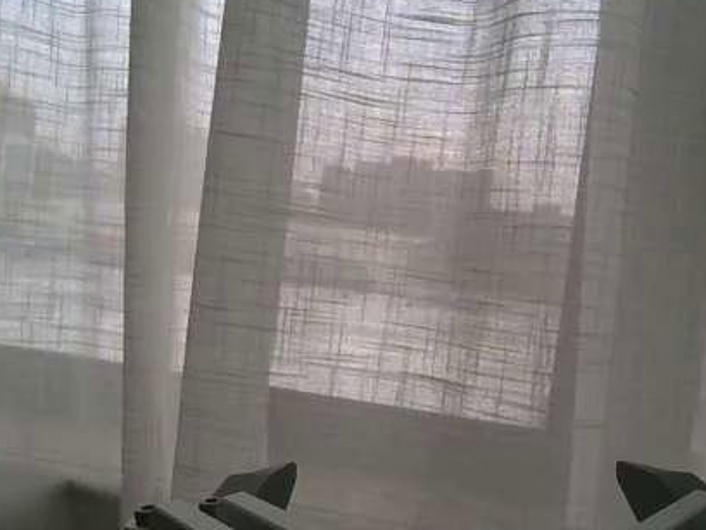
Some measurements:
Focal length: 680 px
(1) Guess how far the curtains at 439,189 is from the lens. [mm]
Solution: About 498 mm from the camera.
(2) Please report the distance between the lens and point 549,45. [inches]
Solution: Around 17.8 in.
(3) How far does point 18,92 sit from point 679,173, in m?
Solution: Just about 0.538 m.
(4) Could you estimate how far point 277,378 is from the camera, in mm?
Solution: That's 487 mm.
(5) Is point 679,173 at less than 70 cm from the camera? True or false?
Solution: True
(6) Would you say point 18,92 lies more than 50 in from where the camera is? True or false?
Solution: False
